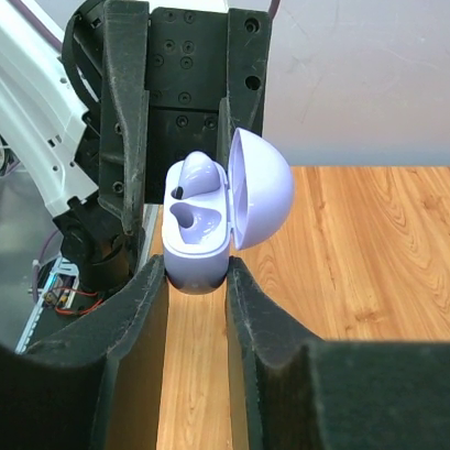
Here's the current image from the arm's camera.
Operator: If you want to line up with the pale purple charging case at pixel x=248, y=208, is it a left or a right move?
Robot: Right, I think.
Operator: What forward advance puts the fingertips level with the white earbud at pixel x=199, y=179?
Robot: 0.5 in from the fingertips.
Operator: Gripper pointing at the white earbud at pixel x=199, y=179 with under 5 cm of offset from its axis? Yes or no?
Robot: yes
